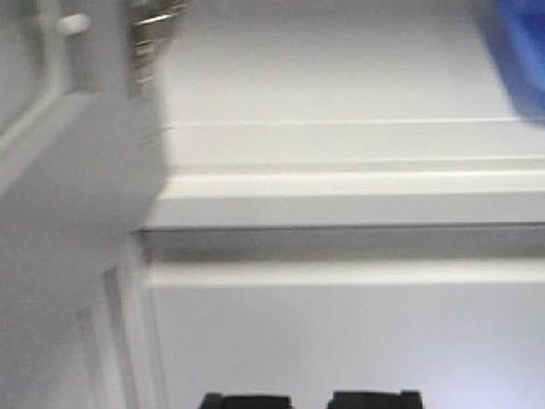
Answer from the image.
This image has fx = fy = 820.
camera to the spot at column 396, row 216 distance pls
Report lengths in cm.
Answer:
About 52.2 centimetres from the camera.
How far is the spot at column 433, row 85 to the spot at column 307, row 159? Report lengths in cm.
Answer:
That's roughly 14.9 centimetres.
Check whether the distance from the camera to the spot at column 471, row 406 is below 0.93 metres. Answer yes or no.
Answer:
yes
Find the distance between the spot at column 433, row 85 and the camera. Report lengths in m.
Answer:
0.630 metres from the camera.
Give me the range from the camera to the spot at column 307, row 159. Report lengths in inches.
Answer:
Looks like 21.3 inches.
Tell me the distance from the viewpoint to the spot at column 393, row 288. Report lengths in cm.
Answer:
54.5 centimetres from the camera.
